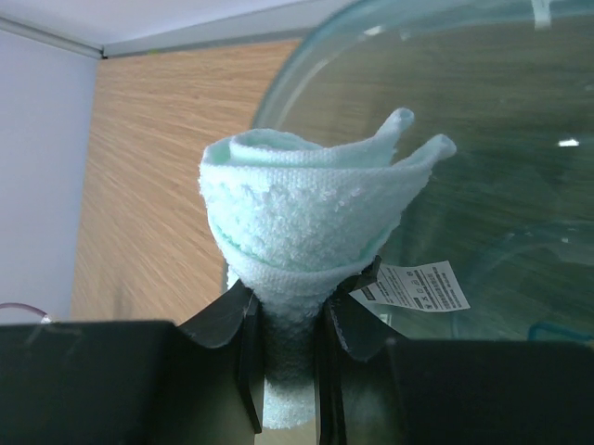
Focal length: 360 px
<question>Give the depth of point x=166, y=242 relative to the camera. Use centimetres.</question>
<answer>46 cm</answer>
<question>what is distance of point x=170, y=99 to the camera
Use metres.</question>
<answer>0.46 m</answer>
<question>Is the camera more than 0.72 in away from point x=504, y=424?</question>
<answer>yes</answer>
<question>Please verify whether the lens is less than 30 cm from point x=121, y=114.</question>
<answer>no</answer>
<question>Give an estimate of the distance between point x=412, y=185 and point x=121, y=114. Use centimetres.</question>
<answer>64 cm</answer>
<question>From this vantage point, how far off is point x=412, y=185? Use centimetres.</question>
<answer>9 cm</answer>
